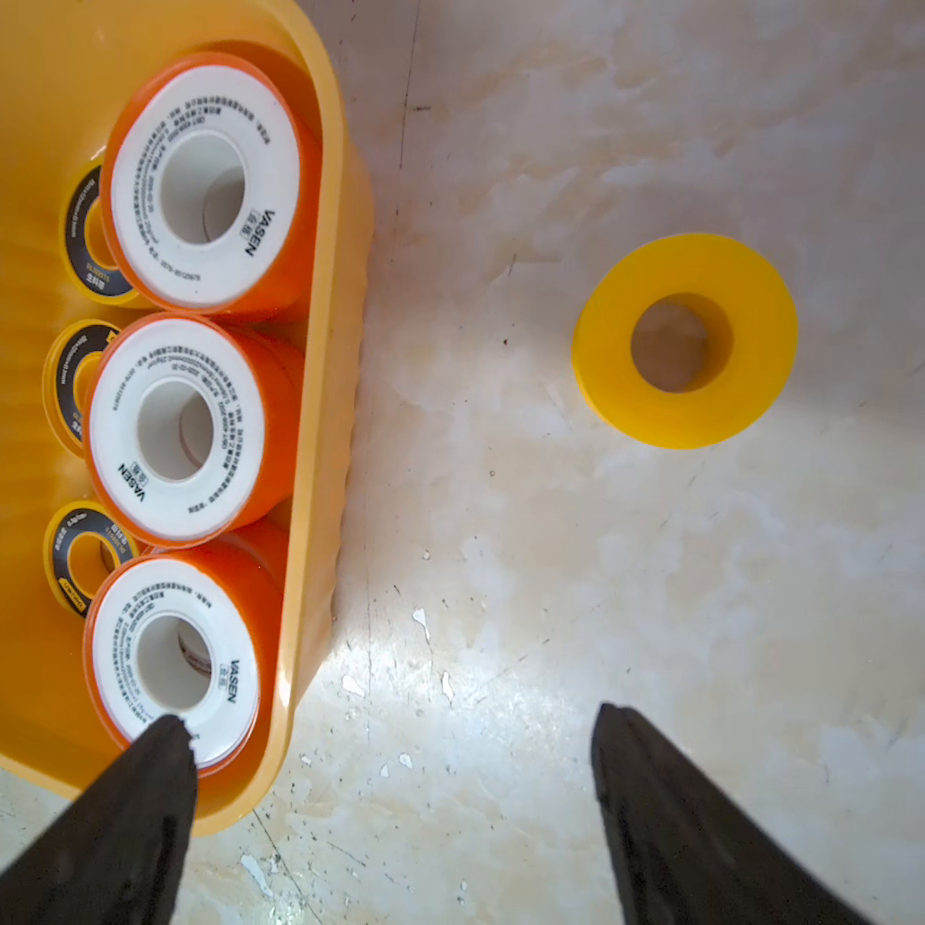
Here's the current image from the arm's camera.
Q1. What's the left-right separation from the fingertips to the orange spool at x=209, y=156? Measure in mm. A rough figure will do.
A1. left by 62

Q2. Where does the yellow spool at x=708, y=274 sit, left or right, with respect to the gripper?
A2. right

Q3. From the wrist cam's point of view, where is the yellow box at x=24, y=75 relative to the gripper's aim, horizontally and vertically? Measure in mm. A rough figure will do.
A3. left by 134 and up by 116

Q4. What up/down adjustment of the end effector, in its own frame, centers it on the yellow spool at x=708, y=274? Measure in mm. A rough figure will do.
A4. up by 63

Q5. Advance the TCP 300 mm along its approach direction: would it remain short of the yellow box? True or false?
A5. false

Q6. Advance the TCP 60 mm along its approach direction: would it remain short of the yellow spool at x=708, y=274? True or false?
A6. true

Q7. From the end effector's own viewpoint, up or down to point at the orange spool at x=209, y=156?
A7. up

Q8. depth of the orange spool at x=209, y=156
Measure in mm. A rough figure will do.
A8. 166

